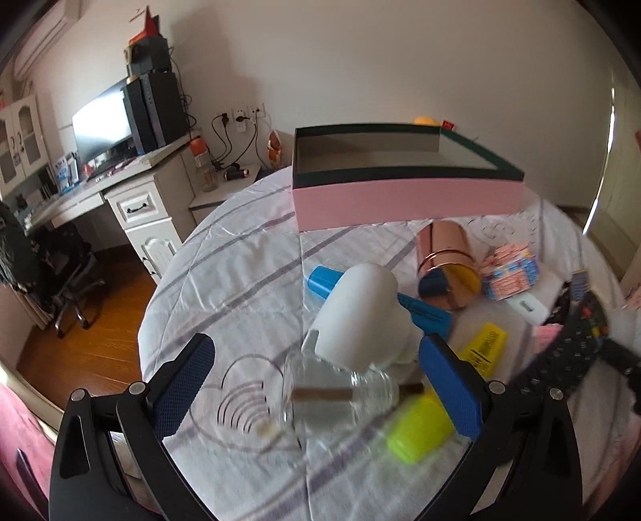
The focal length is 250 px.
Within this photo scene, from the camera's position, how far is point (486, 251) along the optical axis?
194 mm

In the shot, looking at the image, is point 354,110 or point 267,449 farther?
point 354,110

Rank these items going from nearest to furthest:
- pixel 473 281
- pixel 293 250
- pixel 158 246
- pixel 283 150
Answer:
pixel 473 281
pixel 293 250
pixel 158 246
pixel 283 150

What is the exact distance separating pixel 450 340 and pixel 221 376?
14.6 cm

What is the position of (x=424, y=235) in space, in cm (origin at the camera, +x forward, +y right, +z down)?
(17.1, 8.2, -2.1)

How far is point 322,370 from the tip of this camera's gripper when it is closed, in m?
0.026

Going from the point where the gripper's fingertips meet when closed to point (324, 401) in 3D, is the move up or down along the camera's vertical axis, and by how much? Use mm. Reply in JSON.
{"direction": "down", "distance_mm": 34}

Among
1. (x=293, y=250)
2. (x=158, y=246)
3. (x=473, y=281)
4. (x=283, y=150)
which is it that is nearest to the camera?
(x=473, y=281)

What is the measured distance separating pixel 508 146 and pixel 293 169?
181.3 centimetres

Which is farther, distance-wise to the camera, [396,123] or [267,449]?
[396,123]

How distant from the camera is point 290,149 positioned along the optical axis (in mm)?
1234

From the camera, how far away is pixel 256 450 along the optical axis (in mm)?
99

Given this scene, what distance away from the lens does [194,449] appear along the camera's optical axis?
0.320 feet

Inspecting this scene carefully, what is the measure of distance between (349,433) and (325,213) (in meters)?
0.186

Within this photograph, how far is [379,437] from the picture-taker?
0.099 meters

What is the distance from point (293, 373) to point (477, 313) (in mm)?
134

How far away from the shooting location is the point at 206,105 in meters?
1.019

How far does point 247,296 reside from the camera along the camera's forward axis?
18.1cm

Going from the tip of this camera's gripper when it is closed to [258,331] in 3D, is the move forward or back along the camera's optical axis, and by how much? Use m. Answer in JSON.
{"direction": "forward", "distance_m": 0.027}

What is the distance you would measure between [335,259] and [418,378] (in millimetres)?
117

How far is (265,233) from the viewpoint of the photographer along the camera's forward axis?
243 millimetres

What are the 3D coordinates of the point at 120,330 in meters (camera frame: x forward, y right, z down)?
(1.036, -1.092, 0.374)

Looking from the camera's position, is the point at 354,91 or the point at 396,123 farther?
the point at 354,91

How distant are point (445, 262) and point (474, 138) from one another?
5.233 feet

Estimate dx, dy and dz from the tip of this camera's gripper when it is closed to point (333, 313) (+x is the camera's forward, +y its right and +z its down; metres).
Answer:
(-0.022, 0.009, -0.013)

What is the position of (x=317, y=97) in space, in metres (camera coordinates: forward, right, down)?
(1.052, 0.014, -0.846)

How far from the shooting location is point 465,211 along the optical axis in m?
0.235
